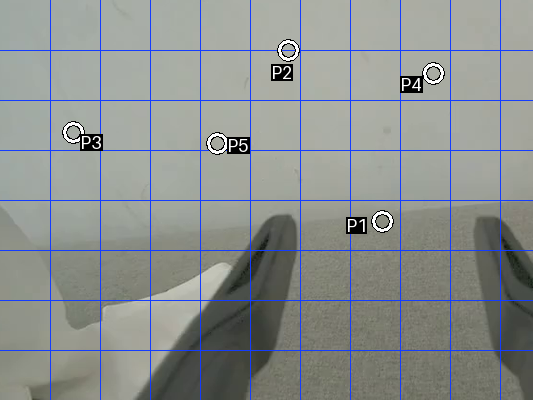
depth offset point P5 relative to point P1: 18 centimetres.
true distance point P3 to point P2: 33 centimetres.
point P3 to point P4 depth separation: 21 centimetres.
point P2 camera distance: 53 centimetres.
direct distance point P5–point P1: 26 centimetres.
